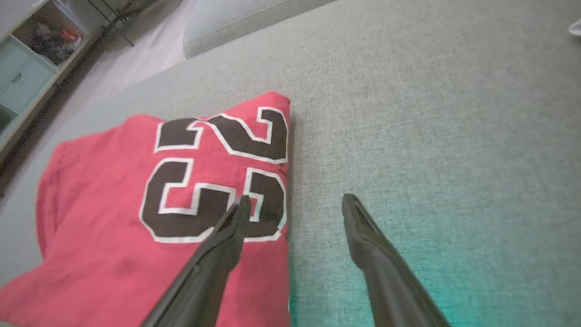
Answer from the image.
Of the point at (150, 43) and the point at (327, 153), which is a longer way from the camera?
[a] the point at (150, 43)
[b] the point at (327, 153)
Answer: a
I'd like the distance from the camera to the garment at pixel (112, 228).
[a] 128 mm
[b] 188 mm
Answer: a
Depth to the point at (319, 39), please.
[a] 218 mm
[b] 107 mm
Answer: a
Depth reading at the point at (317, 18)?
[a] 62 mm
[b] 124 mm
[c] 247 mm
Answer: c
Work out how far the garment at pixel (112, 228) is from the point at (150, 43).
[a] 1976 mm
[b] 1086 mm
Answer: a
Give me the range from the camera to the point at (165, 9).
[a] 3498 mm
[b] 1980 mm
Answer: b
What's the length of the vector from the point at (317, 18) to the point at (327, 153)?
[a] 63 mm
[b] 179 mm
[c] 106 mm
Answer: b
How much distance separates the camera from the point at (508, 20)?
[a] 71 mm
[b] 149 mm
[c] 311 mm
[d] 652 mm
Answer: b
